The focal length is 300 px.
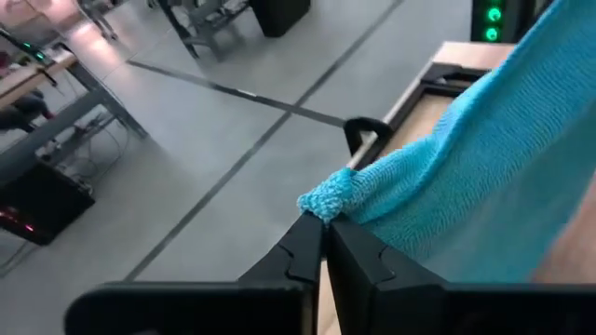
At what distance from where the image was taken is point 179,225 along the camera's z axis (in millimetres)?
1837

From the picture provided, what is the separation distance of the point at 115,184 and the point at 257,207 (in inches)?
54.15

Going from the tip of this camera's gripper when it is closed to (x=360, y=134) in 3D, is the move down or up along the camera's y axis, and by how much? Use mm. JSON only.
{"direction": "up", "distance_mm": 92}

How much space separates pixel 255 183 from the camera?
1.844 metres

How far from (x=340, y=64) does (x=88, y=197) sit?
2221mm

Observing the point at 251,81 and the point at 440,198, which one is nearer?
the point at 440,198

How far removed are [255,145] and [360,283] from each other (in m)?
2.058

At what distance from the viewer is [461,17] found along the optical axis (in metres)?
2.280

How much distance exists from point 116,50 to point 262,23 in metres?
2.431

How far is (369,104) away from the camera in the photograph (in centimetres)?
199.3

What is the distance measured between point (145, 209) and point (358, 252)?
7.372ft

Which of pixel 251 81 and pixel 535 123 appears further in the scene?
pixel 251 81

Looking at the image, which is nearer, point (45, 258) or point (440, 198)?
point (440, 198)

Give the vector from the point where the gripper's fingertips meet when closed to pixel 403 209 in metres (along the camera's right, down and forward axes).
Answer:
(0.028, -0.005, 0.001)

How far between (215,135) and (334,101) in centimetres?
94.4

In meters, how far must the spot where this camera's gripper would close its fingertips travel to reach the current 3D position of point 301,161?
1.733

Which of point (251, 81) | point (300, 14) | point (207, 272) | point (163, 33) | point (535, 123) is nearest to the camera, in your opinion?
point (535, 123)

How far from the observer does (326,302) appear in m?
0.428

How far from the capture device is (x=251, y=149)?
6.788 ft

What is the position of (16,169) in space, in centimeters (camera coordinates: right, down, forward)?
(-188.7, -0.6, 198.1)

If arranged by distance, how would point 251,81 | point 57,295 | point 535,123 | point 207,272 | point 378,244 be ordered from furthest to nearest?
point 251,81 → point 57,295 → point 207,272 → point 535,123 → point 378,244

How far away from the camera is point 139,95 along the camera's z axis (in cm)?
329.9

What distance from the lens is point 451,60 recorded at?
2.104 feet

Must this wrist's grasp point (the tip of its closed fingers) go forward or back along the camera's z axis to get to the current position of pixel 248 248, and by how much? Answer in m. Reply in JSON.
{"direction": "forward", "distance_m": 1.446}

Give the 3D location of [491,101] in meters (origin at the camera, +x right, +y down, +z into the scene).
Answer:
(0.071, -0.026, 0.111)

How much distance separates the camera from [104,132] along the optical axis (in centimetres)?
296.0

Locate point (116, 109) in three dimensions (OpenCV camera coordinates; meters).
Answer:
(-1.536, -0.514, 2.503)
